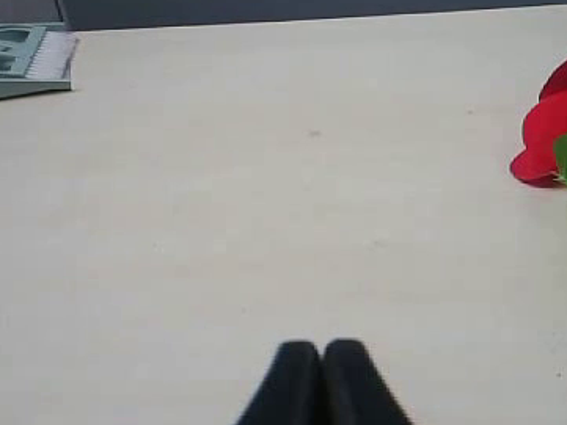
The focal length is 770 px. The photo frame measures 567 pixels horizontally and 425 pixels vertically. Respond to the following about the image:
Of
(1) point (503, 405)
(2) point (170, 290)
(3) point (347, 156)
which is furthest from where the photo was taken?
(3) point (347, 156)

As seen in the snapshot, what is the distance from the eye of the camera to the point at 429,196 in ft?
1.429

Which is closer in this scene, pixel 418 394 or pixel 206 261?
pixel 418 394

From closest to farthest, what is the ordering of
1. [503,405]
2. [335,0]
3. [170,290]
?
[503,405], [170,290], [335,0]

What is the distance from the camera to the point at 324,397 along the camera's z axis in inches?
3.81

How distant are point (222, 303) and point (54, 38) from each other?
357 mm

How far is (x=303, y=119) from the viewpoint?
518 mm

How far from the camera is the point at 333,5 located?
805mm

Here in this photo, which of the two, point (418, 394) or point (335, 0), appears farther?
point (335, 0)

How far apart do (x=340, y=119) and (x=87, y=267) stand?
199mm

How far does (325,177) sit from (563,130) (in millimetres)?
137

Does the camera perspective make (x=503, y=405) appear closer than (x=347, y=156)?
Yes

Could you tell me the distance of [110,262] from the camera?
0.407 meters

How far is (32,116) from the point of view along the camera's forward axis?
0.548 m

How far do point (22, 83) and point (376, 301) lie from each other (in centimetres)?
33.4

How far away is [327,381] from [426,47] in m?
0.534

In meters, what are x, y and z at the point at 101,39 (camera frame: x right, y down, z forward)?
(-0.153, -0.145, 0.655)

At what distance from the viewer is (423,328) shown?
0.352 m

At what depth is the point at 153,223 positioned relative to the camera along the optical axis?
1.422ft

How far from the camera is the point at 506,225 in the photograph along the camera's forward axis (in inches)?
16.10

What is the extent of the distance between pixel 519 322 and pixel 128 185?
0.241 meters

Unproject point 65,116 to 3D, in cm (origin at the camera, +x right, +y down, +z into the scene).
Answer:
(-15.2, -6.7, 54.5)

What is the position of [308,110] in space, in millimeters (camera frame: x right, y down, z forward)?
(17, -70, 530)
